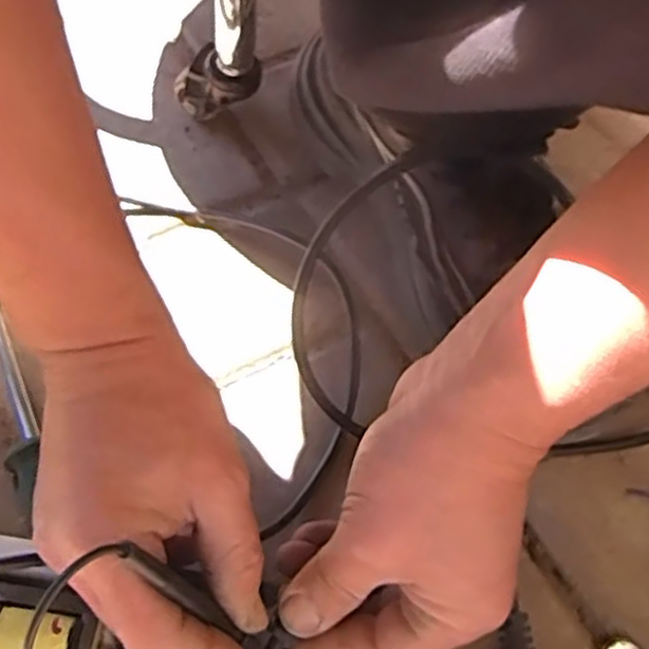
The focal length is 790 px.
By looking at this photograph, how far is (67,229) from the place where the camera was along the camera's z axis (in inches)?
10.06

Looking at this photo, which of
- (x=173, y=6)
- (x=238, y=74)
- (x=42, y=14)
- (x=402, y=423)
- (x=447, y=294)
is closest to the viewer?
(x=42, y=14)

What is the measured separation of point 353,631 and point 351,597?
13mm

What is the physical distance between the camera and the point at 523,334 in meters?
0.257

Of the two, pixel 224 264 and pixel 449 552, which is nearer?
pixel 449 552

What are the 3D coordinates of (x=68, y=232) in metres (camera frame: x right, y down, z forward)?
(-0.085, -0.031, 0.256)

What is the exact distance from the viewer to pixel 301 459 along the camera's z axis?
388 mm

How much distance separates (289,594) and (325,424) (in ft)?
0.347

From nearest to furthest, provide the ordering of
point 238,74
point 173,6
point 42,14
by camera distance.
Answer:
point 42,14, point 238,74, point 173,6

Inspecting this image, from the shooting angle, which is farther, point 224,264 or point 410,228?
point 224,264

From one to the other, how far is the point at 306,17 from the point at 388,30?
369 millimetres

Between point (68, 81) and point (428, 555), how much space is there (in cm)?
19.5

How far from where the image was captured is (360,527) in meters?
0.273

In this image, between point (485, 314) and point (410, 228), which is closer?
point (485, 314)

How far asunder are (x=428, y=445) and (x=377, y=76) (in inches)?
4.96

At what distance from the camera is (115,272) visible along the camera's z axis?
268 mm

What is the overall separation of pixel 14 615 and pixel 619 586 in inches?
10.15

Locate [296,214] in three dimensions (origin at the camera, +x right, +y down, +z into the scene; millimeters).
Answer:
(-17, -65, 464)

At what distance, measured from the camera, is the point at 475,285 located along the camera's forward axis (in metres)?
0.377

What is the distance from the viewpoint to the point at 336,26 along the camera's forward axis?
30.4cm

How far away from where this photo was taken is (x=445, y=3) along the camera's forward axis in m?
0.261

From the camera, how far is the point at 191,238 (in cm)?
45.8

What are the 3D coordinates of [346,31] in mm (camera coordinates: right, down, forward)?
(8, -109, 296)
